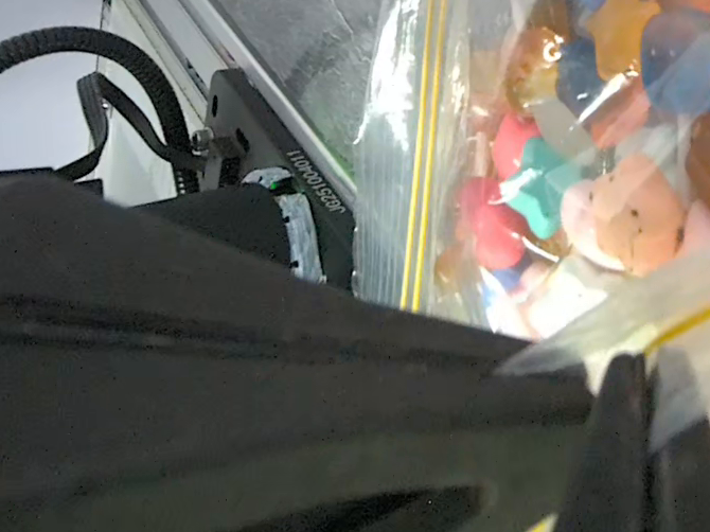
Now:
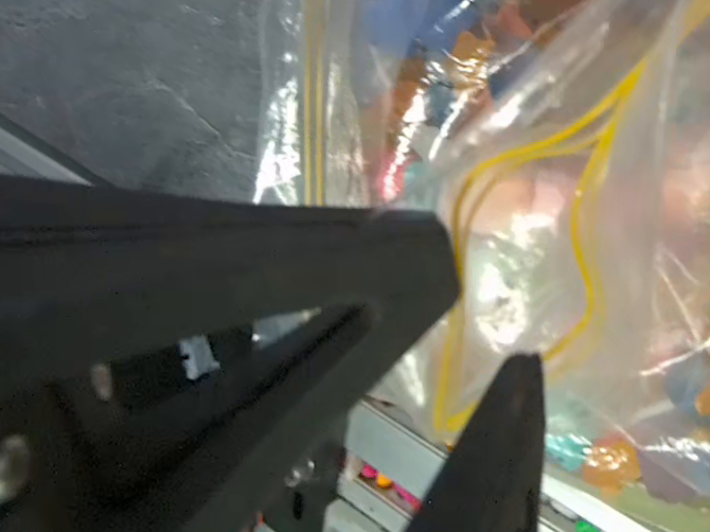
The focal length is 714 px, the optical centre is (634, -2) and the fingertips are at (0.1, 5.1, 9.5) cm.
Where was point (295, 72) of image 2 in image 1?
out of view
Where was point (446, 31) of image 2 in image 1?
out of view
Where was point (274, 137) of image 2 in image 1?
[391, 57]
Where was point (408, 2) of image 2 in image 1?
out of view
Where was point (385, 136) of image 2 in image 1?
[505, 87]
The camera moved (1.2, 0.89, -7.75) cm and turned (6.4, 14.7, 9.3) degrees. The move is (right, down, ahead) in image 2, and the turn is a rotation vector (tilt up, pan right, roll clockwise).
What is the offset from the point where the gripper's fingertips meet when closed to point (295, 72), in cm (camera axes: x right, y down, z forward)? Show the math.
Same point in image 1: out of view, so can't triangulate
Depth ≈ 27.3 cm
Right of the camera ≈ -13.0 cm
Down from the camera ≈ 2.6 cm
From the fingertips = (right, down, depth) - fingertips = (-13.0, 2.6, 27.3) - (0.1, 5.1, 9.5) = (-13.1, -2.5, 17.8) cm
Between the fingers? no
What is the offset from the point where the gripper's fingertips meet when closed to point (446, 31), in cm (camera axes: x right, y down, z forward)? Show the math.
Same point in image 1: out of view, so can't triangulate
Depth ≈ 24.2 cm
Right of the camera = (x - centre x) × depth / focal length = (446 - 634) × 24.2 / 714 = -6.4 cm
Down from the camera = (y - centre y) × depth / focal length = (31 - (-2)) × 24.2 / 714 = 1.1 cm
From the fingertips = (right, down, depth) - fingertips = (-6.4, 1.1, 24.2) - (0.1, 5.1, 9.5) = (-6.5, -4.0, 14.7) cm
Between the fingers? no
